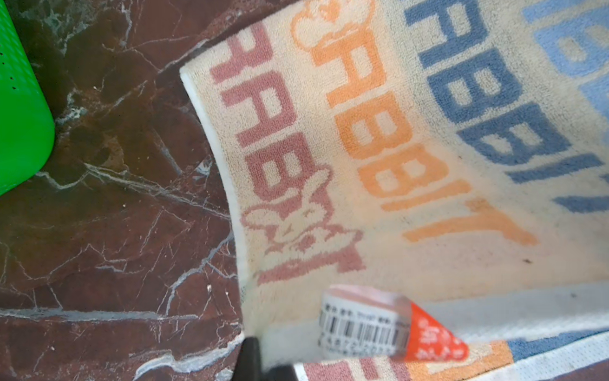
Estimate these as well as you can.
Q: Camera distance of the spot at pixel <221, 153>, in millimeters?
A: Approx. 207mm.
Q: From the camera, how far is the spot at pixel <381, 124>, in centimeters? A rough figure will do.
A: Approx. 20cm.
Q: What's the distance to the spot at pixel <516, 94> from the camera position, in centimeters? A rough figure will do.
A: Approx. 20cm.
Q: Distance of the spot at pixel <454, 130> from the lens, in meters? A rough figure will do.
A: Approx. 0.20m.
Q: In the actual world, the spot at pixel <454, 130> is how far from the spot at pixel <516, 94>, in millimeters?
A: Approx. 39mm.
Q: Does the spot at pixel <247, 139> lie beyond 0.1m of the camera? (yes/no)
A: Yes.
